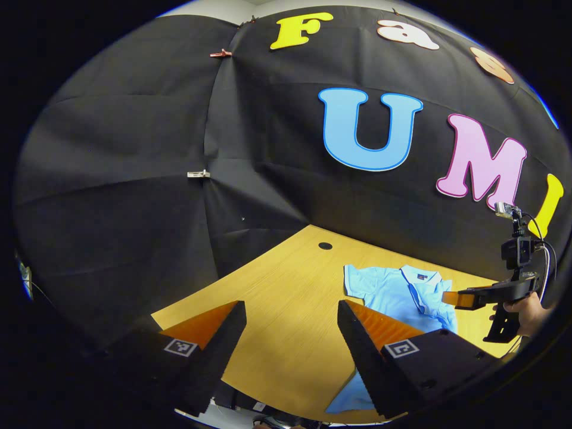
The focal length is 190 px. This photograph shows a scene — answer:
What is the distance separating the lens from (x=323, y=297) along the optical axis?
0.426 metres

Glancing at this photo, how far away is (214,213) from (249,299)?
46.6 cm

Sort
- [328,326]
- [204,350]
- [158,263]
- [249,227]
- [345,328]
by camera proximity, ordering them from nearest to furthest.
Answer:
[204,350]
[345,328]
[328,326]
[158,263]
[249,227]

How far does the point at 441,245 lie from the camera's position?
1.682 ft

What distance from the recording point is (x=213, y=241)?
2.526 feet

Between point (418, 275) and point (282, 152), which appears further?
point (282, 152)

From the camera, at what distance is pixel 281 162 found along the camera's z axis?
74.6 cm

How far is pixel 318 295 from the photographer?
0.432 metres

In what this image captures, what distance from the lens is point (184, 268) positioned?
2.271ft

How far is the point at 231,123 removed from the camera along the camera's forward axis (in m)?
0.693

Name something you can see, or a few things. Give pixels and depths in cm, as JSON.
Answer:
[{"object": "shirt", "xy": [389, 292], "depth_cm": 45.3}]

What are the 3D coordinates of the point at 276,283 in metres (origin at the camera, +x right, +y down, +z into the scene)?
(-0.026, 0.207, 0.470)

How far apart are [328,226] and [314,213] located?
3.41 inches

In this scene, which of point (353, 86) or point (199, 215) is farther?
point (199, 215)

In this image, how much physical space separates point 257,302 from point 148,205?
520mm

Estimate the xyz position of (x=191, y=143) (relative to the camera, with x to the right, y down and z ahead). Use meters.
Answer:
(-0.367, -0.313, 0.628)

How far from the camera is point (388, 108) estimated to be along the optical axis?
1.454 ft

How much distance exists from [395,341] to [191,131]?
82.1 centimetres
